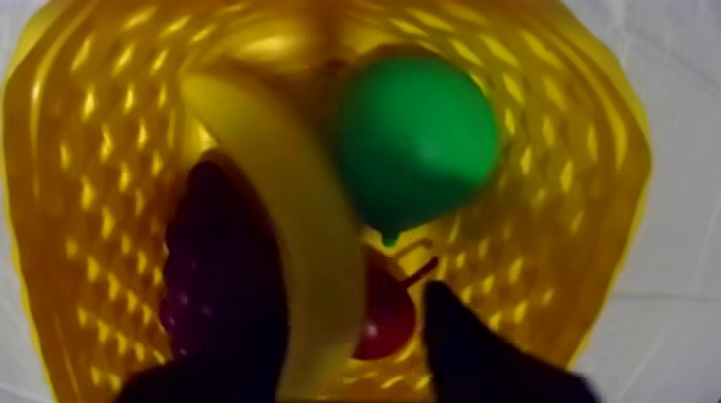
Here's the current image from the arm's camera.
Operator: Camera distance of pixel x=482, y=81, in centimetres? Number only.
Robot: 15.0
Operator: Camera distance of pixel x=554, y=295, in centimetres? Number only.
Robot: 14.9
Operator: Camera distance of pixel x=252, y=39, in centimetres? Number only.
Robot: 15.0
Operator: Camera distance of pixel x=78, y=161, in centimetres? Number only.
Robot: 10.2
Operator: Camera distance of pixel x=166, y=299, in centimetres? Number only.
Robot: 15.5
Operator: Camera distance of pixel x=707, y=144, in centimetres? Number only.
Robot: 23.1
